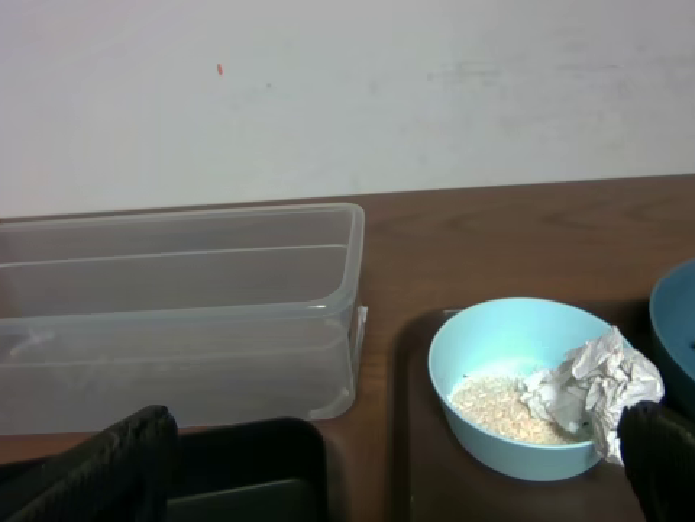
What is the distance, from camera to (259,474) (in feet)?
0.90

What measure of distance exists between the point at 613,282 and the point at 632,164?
10.05 inches

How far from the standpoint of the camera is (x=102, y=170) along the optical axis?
2.074ft

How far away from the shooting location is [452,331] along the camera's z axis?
31.3 centimetres

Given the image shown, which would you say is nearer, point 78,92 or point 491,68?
point 491,68

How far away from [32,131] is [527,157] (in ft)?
2.01

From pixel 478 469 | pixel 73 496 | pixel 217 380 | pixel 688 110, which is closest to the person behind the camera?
pixel 73 496

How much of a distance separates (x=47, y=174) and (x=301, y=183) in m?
0.33

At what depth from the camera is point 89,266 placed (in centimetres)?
40.1

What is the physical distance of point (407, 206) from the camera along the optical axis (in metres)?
0.57

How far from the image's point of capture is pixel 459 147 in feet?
1.89

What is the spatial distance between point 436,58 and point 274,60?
0.19 metres

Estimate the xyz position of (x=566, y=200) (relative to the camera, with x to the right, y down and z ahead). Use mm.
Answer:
(262, -72, 538)

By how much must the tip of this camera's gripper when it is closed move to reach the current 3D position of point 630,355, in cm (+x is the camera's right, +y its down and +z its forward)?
(13.7, 1.5, 13.3)

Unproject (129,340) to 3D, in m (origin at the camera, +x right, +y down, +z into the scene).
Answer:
(-0.123, 0.045, 0.280)

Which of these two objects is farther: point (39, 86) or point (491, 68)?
point (39, 86)

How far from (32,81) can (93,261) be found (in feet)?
1.06

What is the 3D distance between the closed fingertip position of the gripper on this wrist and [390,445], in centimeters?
20.4

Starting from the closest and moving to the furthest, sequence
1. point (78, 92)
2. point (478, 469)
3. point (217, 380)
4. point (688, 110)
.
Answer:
point (478, 469)
point (217, 380)
point (688, 110)
point (78, 92)

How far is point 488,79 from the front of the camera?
1.745ft

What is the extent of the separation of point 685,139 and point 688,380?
43.2cm

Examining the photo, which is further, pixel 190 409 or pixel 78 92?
pixel 78 92

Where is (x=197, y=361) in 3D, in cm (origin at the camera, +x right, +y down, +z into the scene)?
(-8.8, 6.0, 28.8)

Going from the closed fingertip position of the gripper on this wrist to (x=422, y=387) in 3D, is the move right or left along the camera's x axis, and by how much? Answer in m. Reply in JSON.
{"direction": "right", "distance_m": 0.043}

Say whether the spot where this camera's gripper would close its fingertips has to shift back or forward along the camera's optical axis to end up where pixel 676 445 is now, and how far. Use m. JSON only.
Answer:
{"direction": "back", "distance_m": 0.023}

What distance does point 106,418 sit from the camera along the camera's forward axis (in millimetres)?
323

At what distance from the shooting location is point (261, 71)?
557mm
